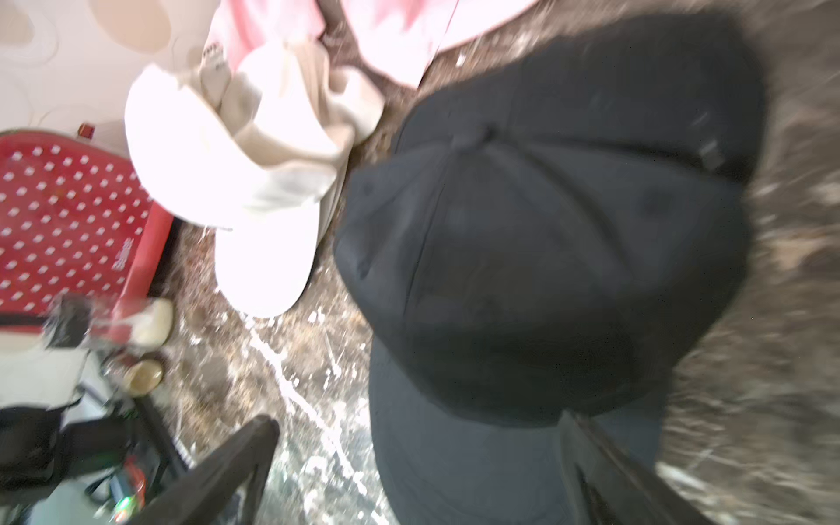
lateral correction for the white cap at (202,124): left
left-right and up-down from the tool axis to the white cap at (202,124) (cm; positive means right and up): (-15.1, 7.6)
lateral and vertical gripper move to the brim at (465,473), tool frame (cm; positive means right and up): (2.6, -9.1)
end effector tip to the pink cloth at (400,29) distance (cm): 27.3
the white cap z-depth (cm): 20.2
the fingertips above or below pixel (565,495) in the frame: above
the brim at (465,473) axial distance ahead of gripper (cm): 3.9
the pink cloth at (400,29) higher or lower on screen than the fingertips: higher
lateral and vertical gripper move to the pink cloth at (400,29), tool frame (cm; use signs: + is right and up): (-1.7, 13.9)
